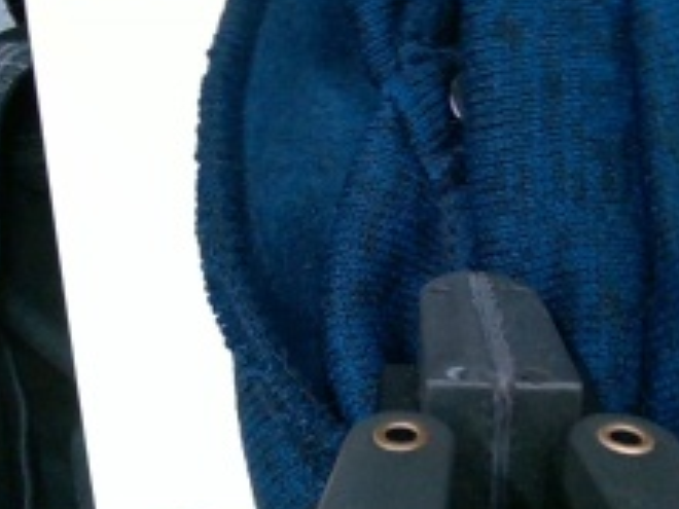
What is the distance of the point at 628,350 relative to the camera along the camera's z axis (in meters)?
0.089

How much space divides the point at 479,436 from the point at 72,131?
0.504 feet

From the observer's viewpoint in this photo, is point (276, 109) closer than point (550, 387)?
No

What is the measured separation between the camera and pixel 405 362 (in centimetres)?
9.9

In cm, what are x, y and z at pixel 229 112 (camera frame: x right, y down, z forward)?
(-2.1, -2.8, 13.8)

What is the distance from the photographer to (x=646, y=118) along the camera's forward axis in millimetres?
110

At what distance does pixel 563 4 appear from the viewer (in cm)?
12.8

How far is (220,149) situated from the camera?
0.430ft

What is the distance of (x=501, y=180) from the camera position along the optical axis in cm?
10.6

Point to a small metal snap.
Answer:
(458,94)

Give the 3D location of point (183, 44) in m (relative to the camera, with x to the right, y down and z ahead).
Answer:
(-0.043, -0.059, 0.196)

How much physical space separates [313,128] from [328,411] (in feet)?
0.198

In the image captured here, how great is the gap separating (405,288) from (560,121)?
0.038m

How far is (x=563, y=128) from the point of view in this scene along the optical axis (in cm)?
10.9

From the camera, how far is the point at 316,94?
0.465 ft

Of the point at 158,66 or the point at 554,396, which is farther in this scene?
the point at 158,66

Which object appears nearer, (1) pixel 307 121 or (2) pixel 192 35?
(1) pixel 307 121
